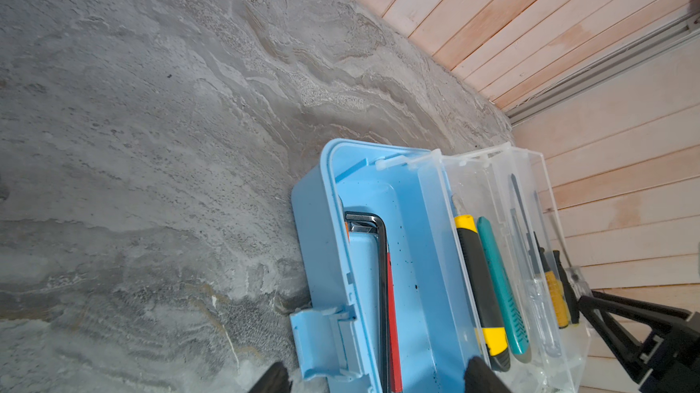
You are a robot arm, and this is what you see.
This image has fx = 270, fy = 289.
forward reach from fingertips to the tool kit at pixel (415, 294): 0.188 m.
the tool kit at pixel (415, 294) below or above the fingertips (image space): Above.
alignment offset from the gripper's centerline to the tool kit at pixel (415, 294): Right by 0.048 m; down by 0.129 m.
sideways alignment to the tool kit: Right by 0.048 m.
